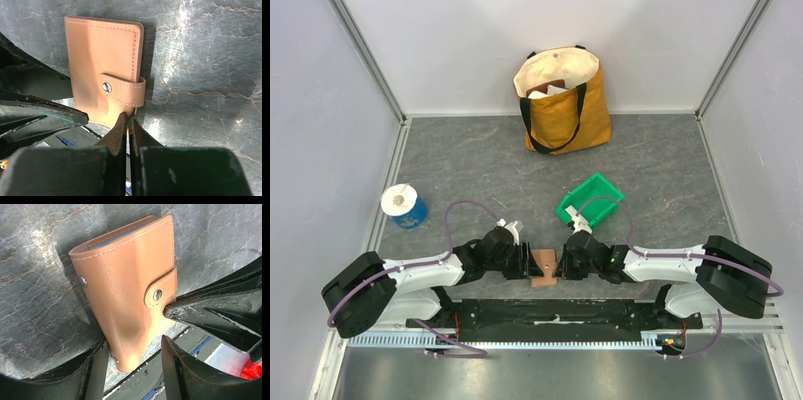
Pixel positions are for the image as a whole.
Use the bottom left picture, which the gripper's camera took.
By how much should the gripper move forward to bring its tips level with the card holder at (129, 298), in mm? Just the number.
8
